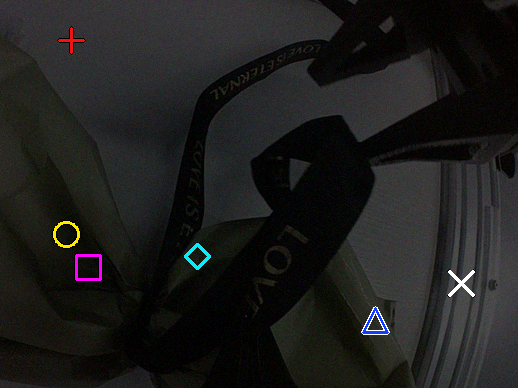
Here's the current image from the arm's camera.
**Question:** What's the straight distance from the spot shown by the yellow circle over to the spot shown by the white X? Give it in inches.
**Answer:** 12 in

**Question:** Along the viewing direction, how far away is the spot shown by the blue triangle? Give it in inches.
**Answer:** 5 in

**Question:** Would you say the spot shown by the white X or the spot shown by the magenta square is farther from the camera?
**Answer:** The spot shown by the white X

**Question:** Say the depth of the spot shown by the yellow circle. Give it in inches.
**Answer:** 5 in

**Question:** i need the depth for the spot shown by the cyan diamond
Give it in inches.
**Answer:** 5 in

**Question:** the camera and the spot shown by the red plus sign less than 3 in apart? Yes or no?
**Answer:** No

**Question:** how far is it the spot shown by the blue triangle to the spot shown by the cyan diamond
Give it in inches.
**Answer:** 4 in

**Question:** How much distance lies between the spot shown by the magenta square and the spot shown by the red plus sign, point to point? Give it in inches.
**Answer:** 8 in

